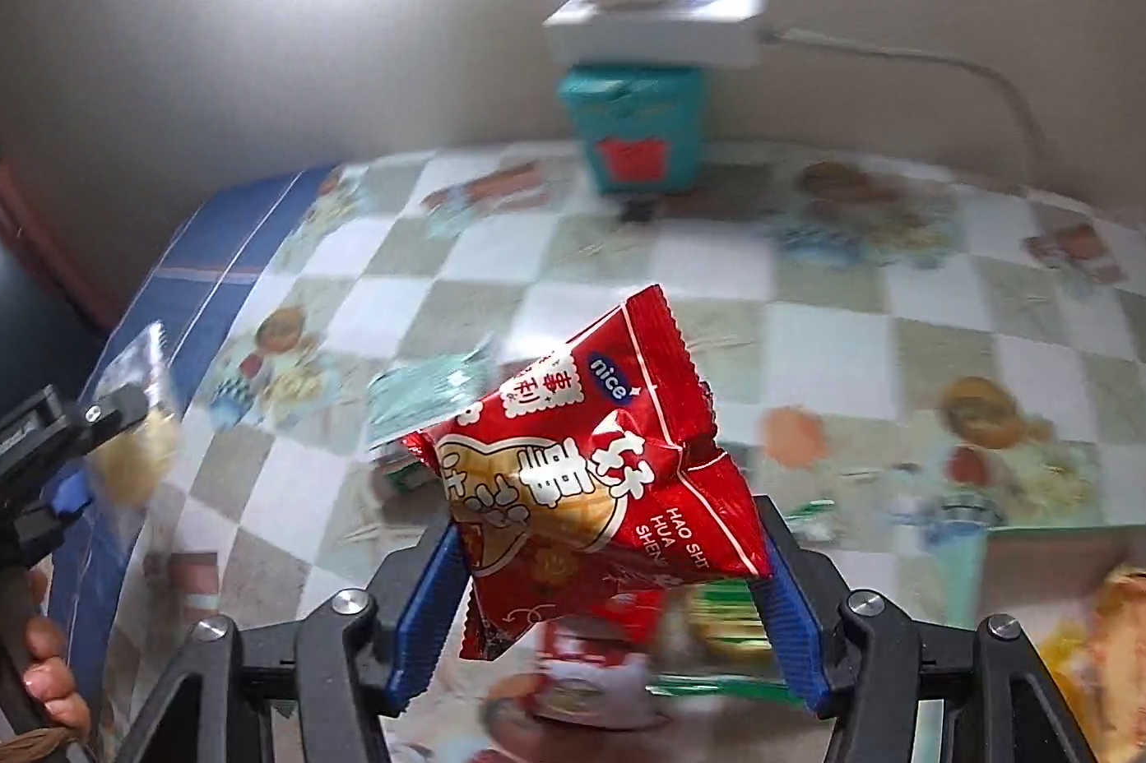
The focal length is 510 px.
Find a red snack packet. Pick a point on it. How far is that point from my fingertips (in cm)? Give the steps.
Where the fingertips would meet: pixel (605, 508), depth ≈ 12.9 cm
Red snack packet: pixel (590, 481), depth ≈ 9.6 cm
Forward = object depth - fingertip depth = 9.6 - 12.9 = -3.3 cm
Right of the fingertips ≈ -0.3 cm
Down from the fingertips ≈ -1.5 cm
Distance = √(forward² + right² + down²) = √((-3.3)² + (-0.3)² + (-1.5)²) = 3.6 cm
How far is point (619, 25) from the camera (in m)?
0.220
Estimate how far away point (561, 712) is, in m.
0.143
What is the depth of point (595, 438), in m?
0.100
